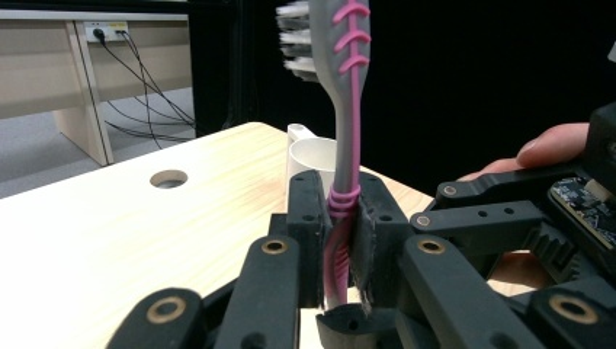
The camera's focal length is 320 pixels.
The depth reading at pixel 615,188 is 12 cm.
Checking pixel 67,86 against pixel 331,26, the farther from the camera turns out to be pixel 67,86.
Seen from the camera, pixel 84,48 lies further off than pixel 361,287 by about 120 cm.
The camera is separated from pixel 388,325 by 9 cm.
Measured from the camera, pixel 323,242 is 9 cm away.
